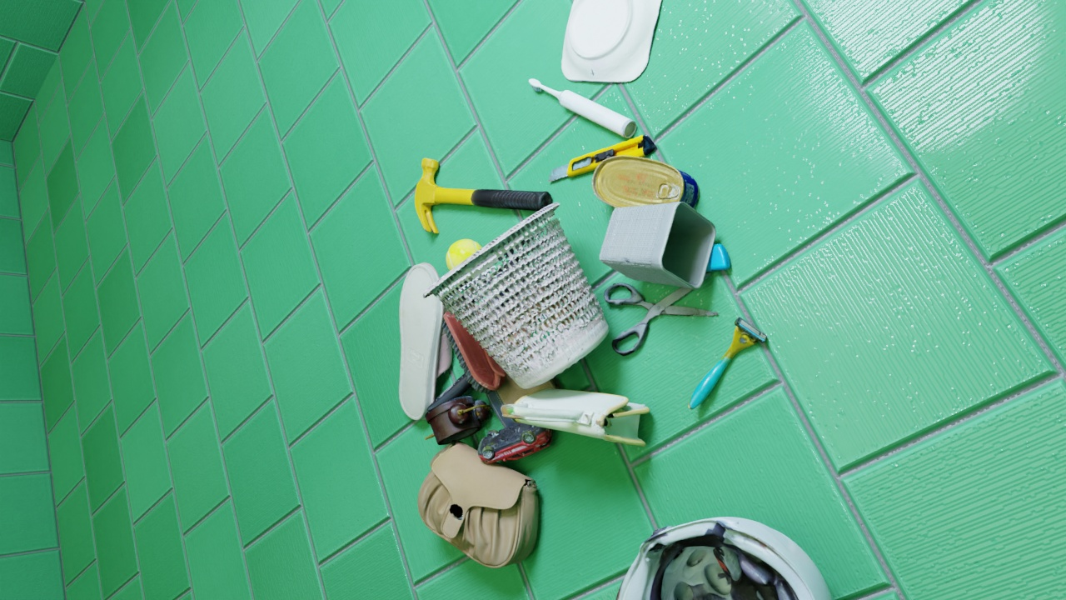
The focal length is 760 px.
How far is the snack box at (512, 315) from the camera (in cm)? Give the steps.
Edges: (513, 258), (513, 374)
Physical size parallel to the image plane ≈ 18.3 cm
Apparent size = 374 - 258 = 116 px
Distance = focal length · physical size / apparent size = 760 · 18.3 / 116 = 119.9 cm
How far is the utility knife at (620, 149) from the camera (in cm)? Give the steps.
Edges: (551, 173), (654, 143)
Physical size parallel to the image plane ≈ 15.8 cm
Apparent size = √((654 - 551)² + (173 - 143)²) = 107 px
Distance = focal length · physical size / apparent size = 760 · 15.8 / 107 = 112.2 cm
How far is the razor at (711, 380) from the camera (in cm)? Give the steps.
Edges: (688, 407), (763, 334)
Physical size parallel to the image plane ≈ 13.2 cm
Apparent size = √((763 - 688)² + (407 - 334)²) = 105 px
Distance = focal length · physical size / apparent size = 760 · 13.2 / 105 = 95.5 cm
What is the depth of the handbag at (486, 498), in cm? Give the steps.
Edges: (422, 482), (537, 542)
Physical size parallel to the image plane ≈ 19.8 cm
Apparent size = √((537 - 422)² + (542 - 482)²) = 130 px
Distance = focal length · physical size / apparent size = 760 · 19.8 / 130 = 115.8 cm
